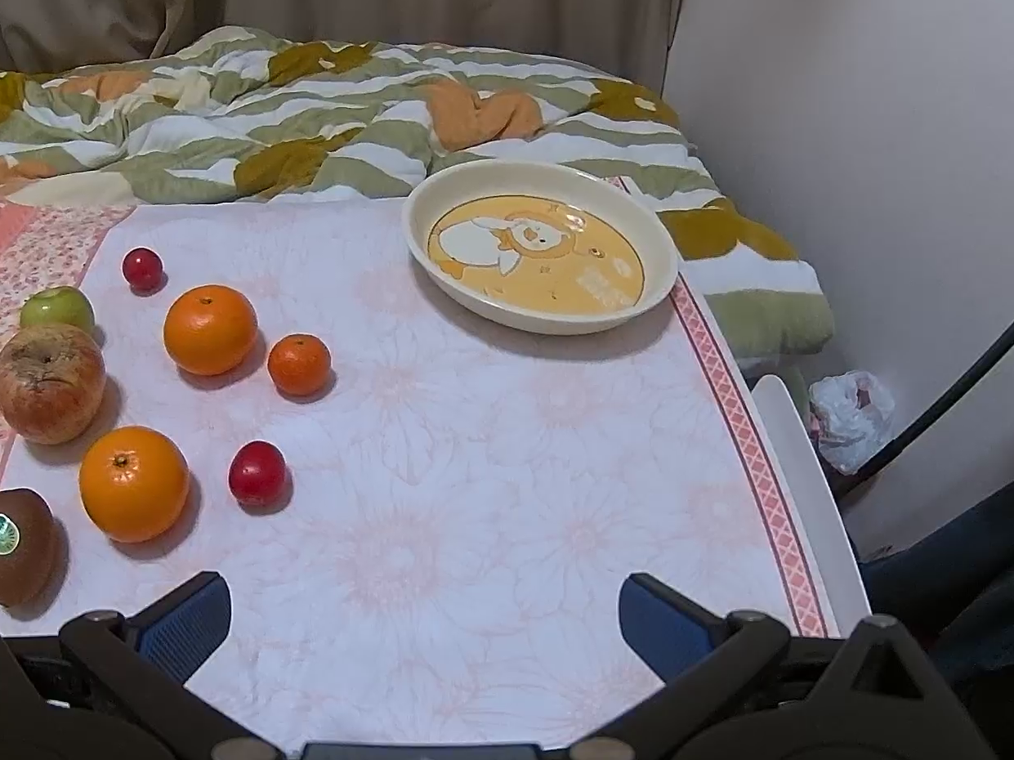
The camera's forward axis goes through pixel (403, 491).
Q: Compute the position of the brownish apple relative to the camera in cm. Axis convention: x right, y up, z backward.
A: (-20.5, 3.6, -29.0)
Q: Roughly where is the kiwi relative to the camera, in cm? Use x right, y up, z backward for the axes and give x, y, z.
A: (-19.8, -5.7, -24.7)
